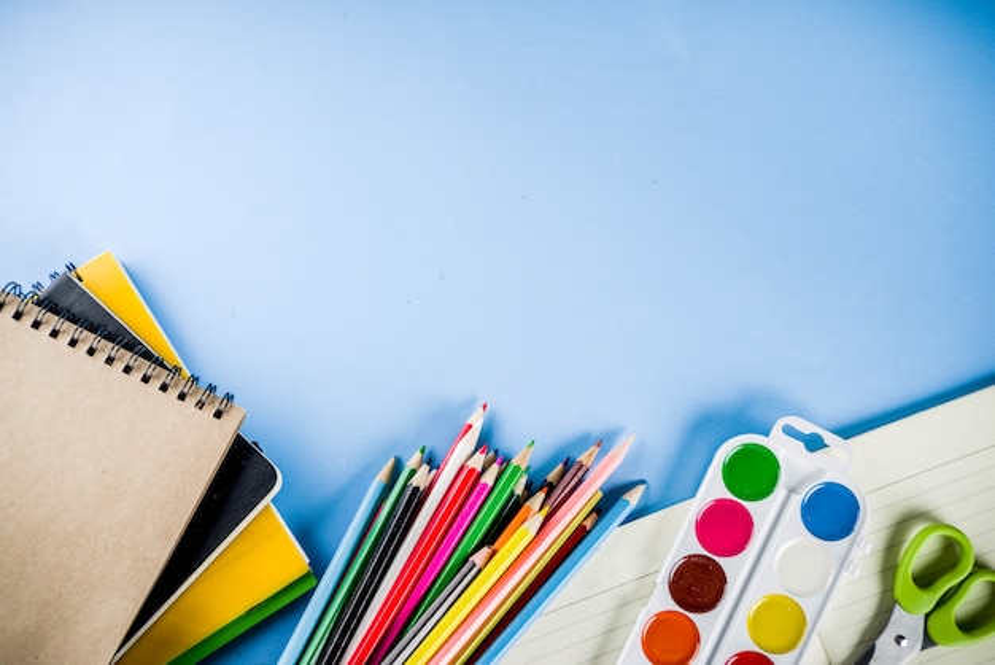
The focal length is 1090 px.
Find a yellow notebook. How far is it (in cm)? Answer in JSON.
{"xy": [126, 303], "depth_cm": 43.8}
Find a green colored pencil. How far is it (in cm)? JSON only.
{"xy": [479, 525], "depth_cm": 41.4}
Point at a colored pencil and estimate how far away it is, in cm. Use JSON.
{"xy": [425, 516], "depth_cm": 41.7}
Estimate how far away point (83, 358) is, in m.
0.407
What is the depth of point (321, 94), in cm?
44.8
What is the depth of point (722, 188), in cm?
43.8
